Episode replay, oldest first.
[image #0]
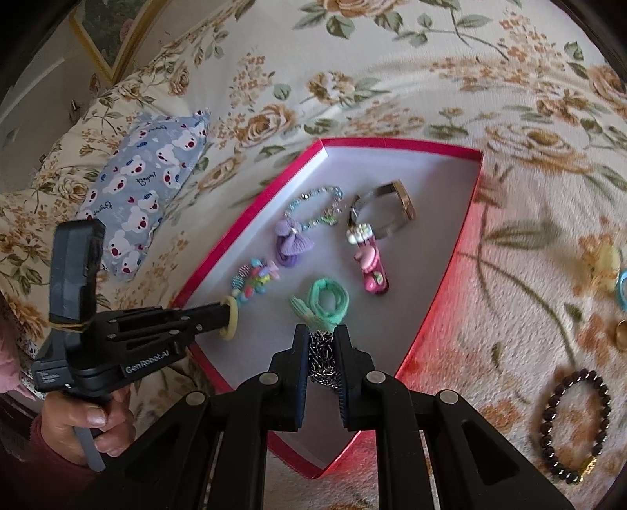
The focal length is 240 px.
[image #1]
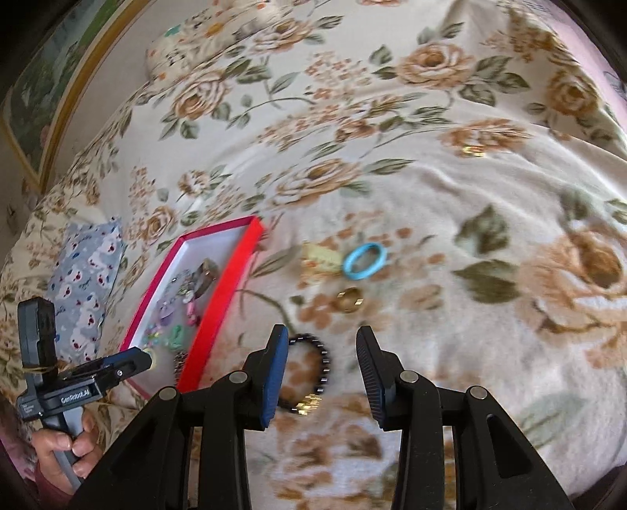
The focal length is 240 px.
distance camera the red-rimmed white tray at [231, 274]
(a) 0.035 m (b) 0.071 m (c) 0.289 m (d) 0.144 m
(c) 0.289 m
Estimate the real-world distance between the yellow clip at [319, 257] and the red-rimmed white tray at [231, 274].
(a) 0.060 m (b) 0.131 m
(b) 0.131 m
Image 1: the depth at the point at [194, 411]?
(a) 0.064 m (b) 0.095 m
(a) 0.064 m
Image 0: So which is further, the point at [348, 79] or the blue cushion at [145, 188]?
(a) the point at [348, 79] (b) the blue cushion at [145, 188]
(b) the blue cushion at [145, 188]
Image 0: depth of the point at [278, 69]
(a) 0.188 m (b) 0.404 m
(b) 0.404 m
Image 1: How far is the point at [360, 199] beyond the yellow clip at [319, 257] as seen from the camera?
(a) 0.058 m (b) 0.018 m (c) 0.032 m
(a) 0.058 m
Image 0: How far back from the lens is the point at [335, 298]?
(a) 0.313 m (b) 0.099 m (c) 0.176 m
(c) 0.176 m
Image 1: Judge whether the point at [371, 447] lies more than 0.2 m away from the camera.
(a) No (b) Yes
(a) No
